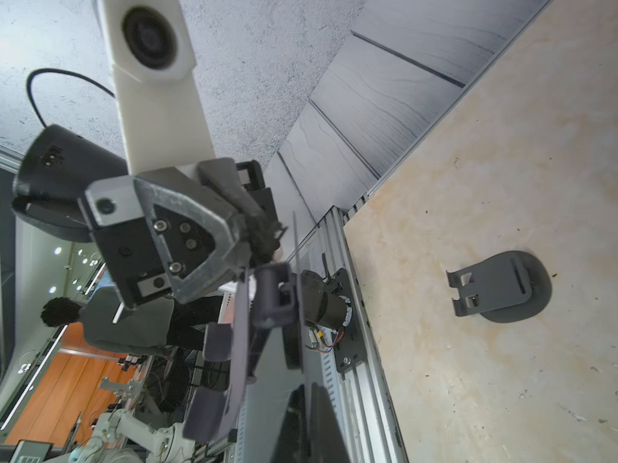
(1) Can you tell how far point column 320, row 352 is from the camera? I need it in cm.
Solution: 52.2 centimetres
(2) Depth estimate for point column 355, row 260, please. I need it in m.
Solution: 0.551 metres
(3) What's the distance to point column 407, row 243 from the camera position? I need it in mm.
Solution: 456 millimetres
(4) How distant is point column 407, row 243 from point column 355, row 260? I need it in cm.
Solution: 12.6 centimetres
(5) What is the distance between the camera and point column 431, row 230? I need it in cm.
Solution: 42.6 centimetres
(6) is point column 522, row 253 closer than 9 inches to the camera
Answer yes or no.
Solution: no
